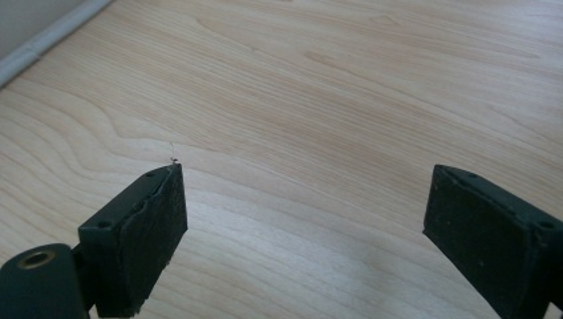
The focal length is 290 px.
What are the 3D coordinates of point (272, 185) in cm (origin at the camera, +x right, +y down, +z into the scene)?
(-0.4, 1.3, 14.8)

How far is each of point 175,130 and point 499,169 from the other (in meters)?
0.177

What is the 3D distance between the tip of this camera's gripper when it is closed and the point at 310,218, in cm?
3.4

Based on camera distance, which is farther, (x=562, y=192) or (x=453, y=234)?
(x=562, y=192)

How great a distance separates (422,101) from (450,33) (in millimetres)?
73

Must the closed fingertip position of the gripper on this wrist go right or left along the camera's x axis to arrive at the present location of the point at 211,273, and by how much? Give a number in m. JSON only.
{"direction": "left", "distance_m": 0.039}

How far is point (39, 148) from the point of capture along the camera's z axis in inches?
6.43

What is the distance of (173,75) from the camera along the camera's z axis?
0.627 ft

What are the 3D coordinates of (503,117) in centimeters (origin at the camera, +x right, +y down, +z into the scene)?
(13.0, -2.4, 16.7)

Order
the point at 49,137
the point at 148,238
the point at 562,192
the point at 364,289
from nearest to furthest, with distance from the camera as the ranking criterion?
the point at 148,238 → the point at 364,289 → the point at 562,192 → the point at 49,137

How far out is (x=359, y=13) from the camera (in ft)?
0.723

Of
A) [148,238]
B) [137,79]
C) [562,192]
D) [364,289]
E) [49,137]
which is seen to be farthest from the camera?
[137,79]

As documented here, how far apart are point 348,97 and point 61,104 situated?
17.9cm

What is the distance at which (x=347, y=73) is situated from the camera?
0.188 m

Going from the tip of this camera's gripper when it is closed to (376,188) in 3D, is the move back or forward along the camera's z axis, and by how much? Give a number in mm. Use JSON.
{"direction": "forward", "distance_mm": 34}

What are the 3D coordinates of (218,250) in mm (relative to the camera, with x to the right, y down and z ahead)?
(-29, 42, 132)

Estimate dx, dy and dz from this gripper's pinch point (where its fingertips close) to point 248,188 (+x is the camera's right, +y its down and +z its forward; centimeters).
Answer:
(-2.5, 0.8, 3.5)

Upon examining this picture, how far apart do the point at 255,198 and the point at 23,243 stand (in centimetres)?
11.1

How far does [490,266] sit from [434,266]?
0.198 ft

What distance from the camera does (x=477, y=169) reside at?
150 mm

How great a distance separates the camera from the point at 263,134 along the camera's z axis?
16.4 cm

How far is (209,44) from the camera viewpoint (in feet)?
0.675

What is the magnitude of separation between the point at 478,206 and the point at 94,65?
0.232 metres

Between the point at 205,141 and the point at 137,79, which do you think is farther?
the point at 137,79

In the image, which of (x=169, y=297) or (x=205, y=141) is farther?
(x=205, y=141)

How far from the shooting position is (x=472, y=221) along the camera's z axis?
0.251 ft

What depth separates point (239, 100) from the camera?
178mm
